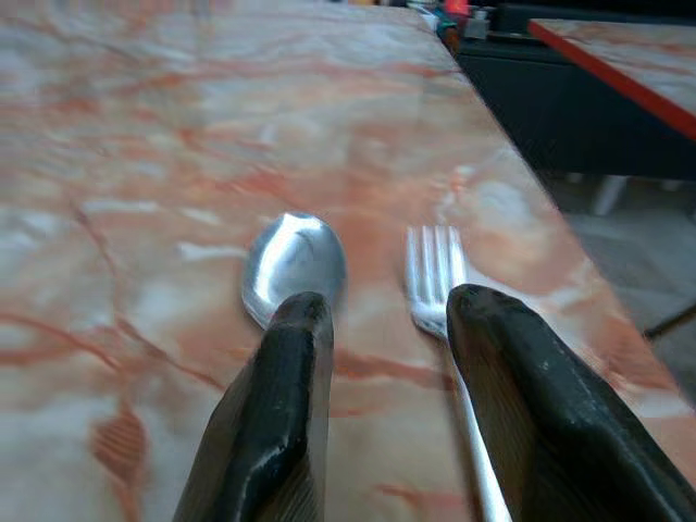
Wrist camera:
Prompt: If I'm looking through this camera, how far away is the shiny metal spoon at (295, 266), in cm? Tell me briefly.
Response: Looks like 17.0 cm.

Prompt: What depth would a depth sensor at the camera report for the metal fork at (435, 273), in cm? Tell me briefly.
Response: Roughly 19.1 cm.

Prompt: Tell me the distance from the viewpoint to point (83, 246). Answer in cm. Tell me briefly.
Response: About 19.7 cm.

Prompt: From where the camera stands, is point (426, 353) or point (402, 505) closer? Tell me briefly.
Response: Point (402, 505).

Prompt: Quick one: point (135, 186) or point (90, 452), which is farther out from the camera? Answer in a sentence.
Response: Point (135, 186) is further away.

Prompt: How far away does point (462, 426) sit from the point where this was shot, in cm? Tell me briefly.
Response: Somewhere near 13.7 cm.

